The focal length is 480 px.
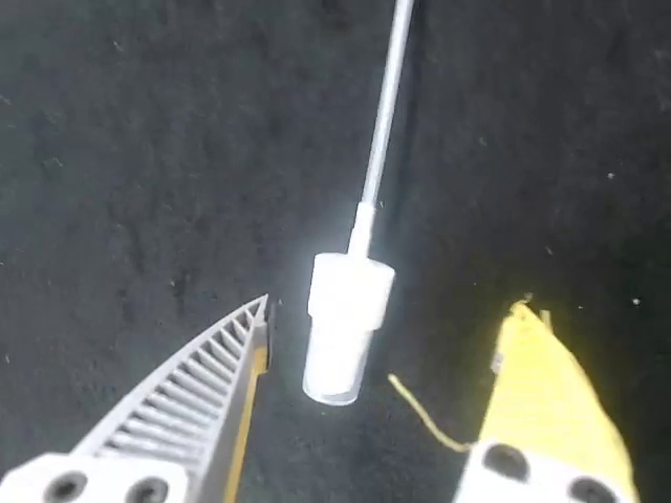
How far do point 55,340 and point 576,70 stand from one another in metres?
0.221

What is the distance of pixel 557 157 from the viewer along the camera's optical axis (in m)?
0.130

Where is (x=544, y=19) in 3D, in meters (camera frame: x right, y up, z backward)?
(0.060, 0.061, -0.130)

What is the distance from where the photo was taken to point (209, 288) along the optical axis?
176 mm

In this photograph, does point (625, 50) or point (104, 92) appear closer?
point (625, 50)

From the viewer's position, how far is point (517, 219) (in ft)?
0.442

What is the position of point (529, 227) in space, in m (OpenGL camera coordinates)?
(0.058, 0.005, -0.133)

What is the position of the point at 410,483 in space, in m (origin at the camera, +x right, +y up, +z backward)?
(0.027, -0.074, -0.147)

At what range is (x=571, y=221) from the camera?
0.129m

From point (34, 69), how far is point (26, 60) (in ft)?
0.034

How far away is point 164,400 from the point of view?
0.302ft

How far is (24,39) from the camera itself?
22.1 cm

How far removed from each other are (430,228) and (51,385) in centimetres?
18.1

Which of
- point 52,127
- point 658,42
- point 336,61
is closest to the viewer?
point 658,42

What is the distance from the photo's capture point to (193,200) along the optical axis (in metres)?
0.179

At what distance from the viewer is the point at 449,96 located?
0.141 meters

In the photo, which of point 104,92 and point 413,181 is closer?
point 413,181

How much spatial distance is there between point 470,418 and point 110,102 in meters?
0.177

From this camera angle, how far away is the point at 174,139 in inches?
7.14

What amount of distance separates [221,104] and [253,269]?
0.061 meters

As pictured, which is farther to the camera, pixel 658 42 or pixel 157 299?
pixel 157 299

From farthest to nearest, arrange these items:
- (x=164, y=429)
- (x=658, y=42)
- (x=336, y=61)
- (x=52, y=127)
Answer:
(x=52, y=127) → (x=336, y=61) → (x=658, y=42) → (x=164, y=429)

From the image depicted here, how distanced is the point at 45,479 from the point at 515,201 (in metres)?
0.124
